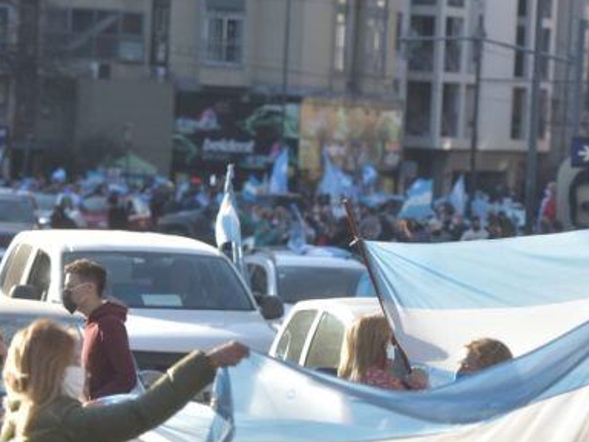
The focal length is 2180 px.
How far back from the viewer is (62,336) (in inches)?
264

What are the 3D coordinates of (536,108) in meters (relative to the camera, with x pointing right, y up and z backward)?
(4.75, 2.22, -42.73)

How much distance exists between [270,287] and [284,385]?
15.6 metres

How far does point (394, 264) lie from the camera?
982cm

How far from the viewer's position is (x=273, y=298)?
18217mm

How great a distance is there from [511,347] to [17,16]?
69298 mm

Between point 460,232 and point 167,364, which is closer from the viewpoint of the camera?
point 167,364

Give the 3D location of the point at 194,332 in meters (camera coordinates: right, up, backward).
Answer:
(-0.80, -0.88, -17.32)

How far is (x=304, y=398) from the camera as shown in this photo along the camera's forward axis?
7.54 meters

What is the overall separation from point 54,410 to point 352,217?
2.93 m

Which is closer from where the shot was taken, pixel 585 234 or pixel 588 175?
pixel 585 234

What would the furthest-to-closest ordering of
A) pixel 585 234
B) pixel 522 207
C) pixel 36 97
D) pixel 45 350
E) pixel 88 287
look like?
pixel 36 97, pixel 522 207, pixel 88 287, pixel 585 234, pixel 45 350

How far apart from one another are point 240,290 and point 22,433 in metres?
11.9

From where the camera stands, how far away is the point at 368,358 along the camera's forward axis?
953 centimetres

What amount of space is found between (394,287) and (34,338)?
325 centimetres

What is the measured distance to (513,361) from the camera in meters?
7.72

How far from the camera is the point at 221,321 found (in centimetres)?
1786

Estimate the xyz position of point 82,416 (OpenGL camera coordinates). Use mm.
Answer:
(-647, -596, -6656)

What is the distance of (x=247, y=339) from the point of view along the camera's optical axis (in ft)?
57.6

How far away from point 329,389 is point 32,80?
65337 millimetres

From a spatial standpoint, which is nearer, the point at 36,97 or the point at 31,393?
the point at 31,393

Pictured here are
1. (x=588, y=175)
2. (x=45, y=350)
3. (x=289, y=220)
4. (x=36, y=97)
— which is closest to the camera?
(x=45, y=350)

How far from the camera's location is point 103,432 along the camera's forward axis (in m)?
6.63
